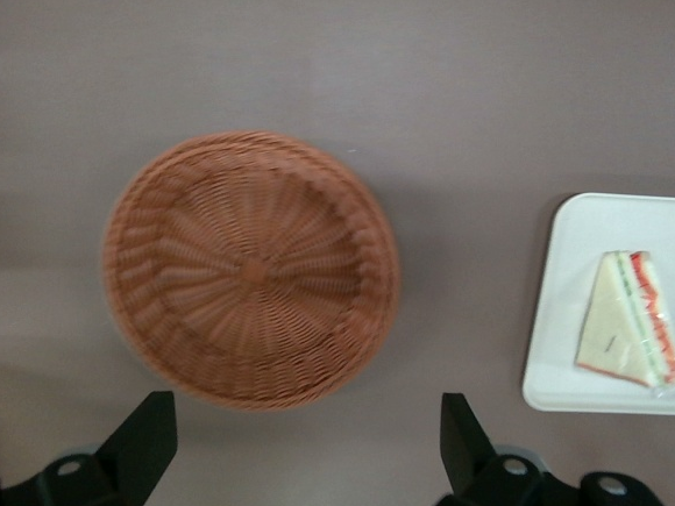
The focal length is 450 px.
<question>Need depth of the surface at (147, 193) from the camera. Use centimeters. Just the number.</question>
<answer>43.5</answer>
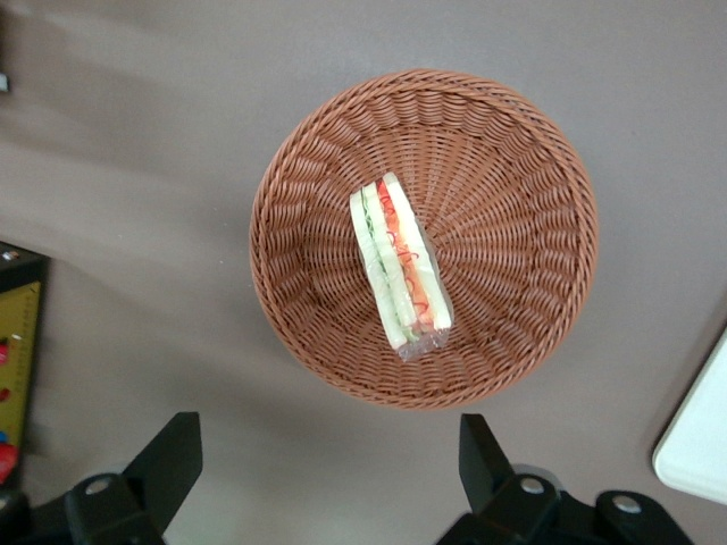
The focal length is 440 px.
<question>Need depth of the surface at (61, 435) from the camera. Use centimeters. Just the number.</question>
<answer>50.7</answer>
